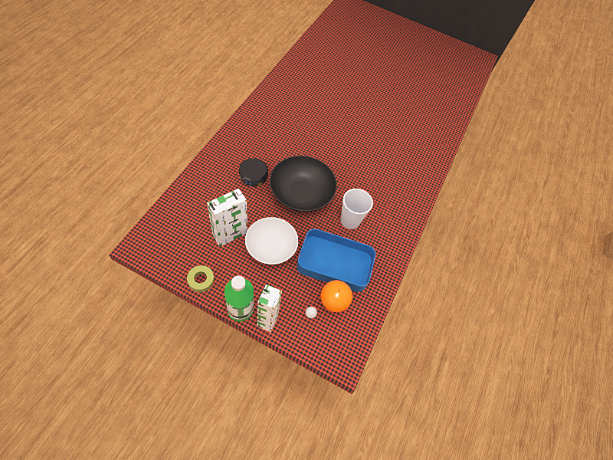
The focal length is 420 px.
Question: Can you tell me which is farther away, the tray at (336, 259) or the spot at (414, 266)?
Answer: the spot at (414, 266)

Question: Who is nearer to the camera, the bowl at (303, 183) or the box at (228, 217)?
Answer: the box

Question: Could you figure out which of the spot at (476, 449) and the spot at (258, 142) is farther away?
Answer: the spot at (476, 449)

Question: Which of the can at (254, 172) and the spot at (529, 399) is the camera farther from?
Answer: the spot at (529, 399)

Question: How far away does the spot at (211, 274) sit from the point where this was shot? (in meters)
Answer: 1.06 m

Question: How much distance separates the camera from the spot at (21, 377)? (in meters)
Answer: 1.67 m

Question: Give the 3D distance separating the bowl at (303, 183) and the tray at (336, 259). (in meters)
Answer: 0.26 m

